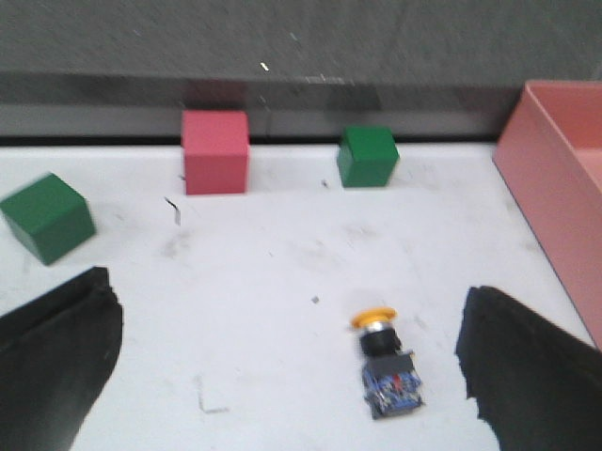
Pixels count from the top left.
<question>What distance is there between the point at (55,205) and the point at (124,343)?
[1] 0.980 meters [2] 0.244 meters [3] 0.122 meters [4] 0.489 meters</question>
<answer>3</answer>
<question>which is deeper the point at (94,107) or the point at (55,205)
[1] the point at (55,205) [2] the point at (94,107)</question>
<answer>2</answer>
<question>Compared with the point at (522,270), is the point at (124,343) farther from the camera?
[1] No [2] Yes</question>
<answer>1</answer>
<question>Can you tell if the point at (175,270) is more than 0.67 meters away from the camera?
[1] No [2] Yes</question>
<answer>1</answer>
